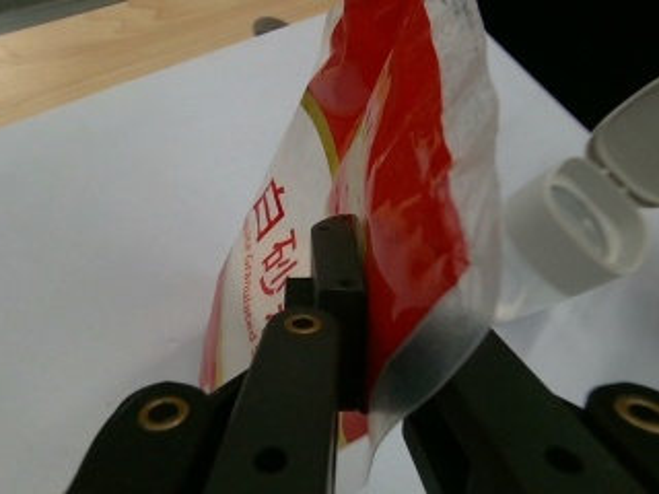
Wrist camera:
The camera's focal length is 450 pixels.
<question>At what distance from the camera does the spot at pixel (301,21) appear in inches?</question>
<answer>Roughly 16.2 in from the viewpoint.</answer>
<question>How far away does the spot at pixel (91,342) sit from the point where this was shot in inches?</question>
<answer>Around 8.7 in.</answer>
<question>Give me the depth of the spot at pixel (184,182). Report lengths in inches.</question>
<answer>11.2 in, roughly.</answer>
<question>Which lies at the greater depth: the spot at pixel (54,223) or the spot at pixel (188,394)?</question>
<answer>The spot at pixel (54,223), I'd say.</answer>
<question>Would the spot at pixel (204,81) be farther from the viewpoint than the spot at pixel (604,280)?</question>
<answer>yes</answer>
